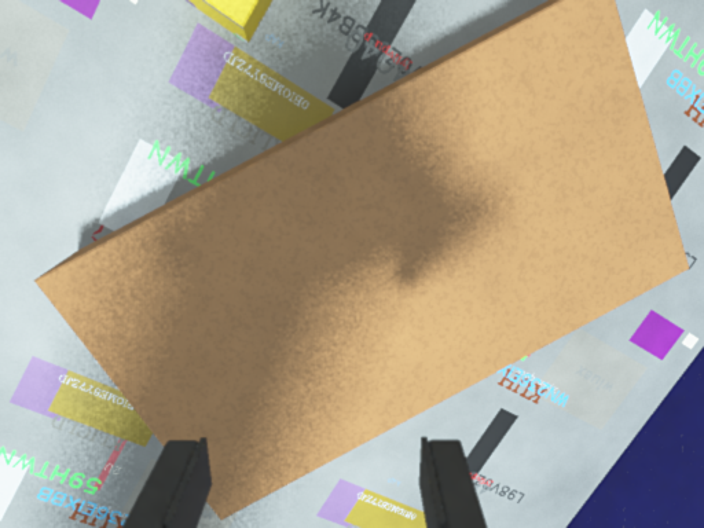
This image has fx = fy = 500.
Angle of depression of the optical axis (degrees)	72
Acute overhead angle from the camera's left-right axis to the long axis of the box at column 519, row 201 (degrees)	27
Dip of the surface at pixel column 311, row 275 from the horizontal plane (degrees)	0
